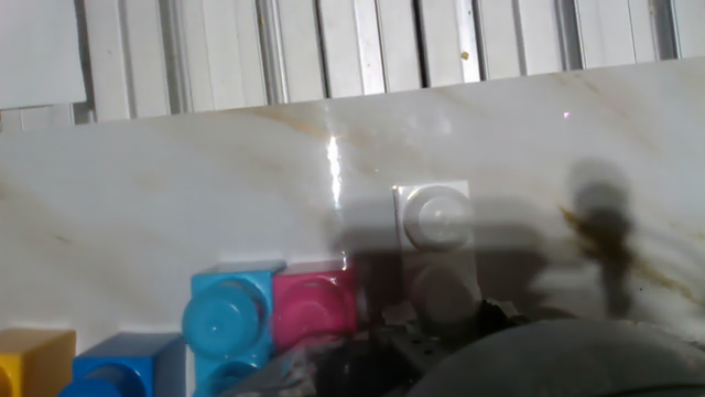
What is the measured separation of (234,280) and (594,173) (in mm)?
167

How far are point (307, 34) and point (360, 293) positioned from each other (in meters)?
0.123

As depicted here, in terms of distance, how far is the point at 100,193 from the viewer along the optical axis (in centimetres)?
23.0

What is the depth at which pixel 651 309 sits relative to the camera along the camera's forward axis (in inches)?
9.05

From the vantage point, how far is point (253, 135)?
0.230m

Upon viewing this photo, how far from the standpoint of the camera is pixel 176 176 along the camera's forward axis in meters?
0.230

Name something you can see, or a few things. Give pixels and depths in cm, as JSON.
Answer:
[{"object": "light blue brick", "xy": [229, 314], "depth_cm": 17.5}, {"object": "pink brick", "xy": [316, 303], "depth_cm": 17.4}]

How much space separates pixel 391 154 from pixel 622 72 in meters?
0.113

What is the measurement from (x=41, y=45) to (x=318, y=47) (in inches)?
5.00

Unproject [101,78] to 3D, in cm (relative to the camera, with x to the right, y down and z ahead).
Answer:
(-11.9, -5.7, 23.2)

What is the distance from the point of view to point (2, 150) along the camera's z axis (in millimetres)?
230

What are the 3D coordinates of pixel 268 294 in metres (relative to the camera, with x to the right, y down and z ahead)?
(-0.035, 0.035, 0.189)

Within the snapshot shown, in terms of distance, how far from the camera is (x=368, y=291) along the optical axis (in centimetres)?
22.9

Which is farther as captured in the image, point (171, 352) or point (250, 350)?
point (171, 352)

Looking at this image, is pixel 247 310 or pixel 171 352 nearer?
pixel 247 310

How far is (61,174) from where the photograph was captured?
0.754ft

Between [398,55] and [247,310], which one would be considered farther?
[398,55]

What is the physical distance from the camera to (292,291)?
0.181 meters
